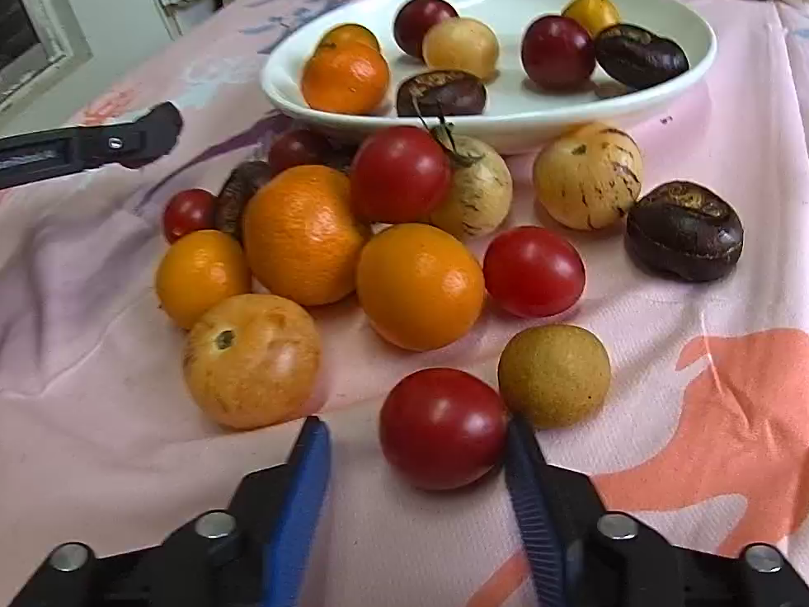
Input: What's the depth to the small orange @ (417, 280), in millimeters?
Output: roughly 139 millimeters
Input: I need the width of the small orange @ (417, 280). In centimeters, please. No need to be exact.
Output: roughly 3 centimeters
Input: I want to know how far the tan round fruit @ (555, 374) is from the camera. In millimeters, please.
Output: roughly 118 millimeters
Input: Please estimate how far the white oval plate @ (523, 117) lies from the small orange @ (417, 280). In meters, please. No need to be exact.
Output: roughly 0.08 meters
